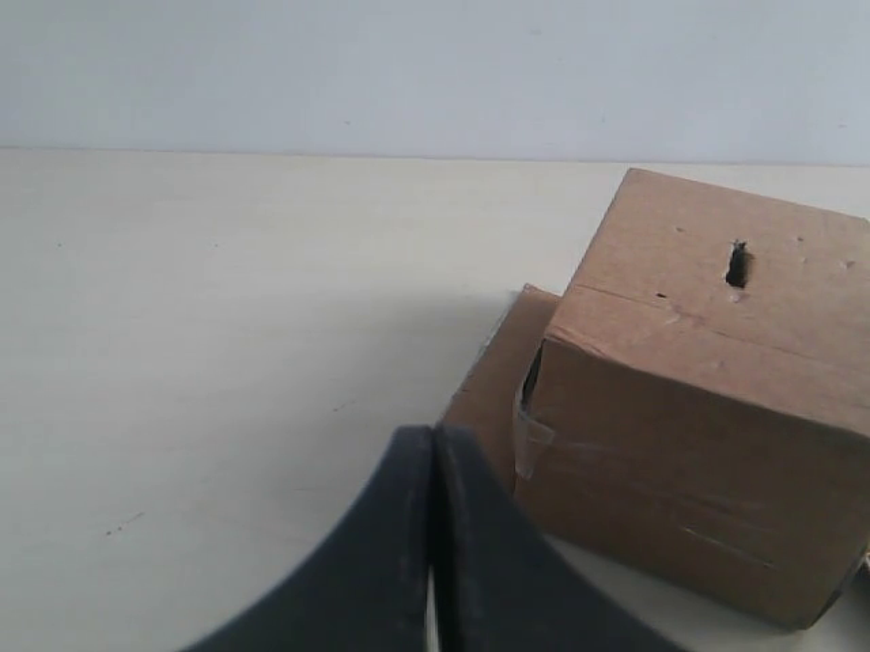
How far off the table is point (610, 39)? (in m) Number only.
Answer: 0.120
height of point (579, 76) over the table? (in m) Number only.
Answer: 0.085
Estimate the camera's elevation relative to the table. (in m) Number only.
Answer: 0.271
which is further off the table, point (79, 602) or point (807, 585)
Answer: point (807, 585)
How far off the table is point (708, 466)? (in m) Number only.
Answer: 0.074
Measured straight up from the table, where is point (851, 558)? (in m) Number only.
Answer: 0.050
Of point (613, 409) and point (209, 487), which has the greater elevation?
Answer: point (613, 409)
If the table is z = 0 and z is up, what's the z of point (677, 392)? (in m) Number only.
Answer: 0.105
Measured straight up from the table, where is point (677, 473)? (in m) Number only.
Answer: 0.066
